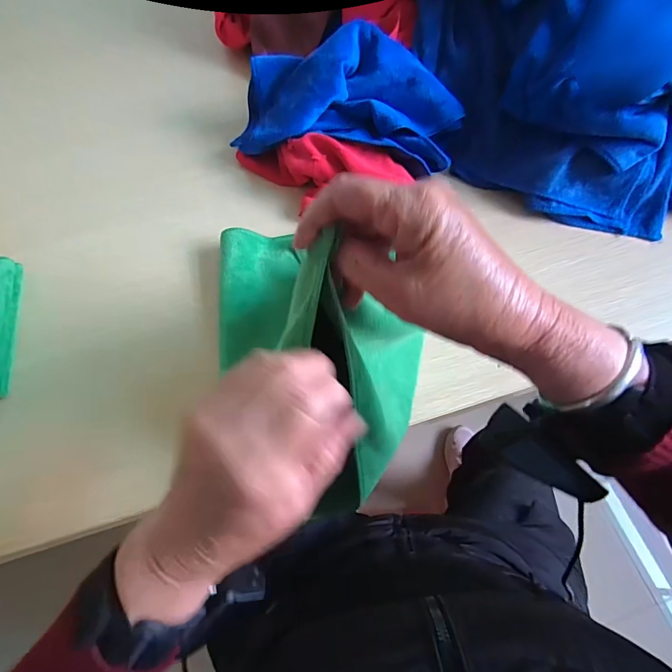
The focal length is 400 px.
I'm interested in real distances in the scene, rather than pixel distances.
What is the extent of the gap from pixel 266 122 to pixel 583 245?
0.422 m

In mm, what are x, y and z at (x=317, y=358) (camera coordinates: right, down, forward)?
(-10, 12, 208)

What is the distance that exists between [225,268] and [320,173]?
164mm

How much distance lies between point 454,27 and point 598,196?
0.287m

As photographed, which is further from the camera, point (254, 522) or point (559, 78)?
point (559, 78)

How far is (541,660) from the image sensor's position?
17.8 cm

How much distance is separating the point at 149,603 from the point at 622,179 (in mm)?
595

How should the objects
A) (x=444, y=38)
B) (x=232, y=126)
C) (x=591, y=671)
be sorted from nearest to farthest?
(x=591, y=671) → (x=444, y=38) → (x=232, y=126)

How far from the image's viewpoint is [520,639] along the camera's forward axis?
0.193m

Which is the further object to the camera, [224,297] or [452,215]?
[224,297]

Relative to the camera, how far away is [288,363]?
0.638 ft

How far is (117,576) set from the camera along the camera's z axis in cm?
21.1

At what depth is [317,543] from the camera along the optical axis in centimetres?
44.5

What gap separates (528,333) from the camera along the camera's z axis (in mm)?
183

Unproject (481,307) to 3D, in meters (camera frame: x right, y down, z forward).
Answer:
(0.065, -0.013, 0.180)

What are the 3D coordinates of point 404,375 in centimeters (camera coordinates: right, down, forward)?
(6.4, 3.7, 37.3)

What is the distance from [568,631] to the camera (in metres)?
0.198

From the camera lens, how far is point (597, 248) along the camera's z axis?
47.1 centimetres

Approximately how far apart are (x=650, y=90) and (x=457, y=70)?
0.226 meters

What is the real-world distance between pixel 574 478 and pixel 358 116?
46.4 centimetres

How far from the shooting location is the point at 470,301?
0.180 metres

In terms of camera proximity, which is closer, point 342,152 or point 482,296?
point 482,296

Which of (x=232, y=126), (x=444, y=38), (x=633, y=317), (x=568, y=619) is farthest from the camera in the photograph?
(x=232, y=126)
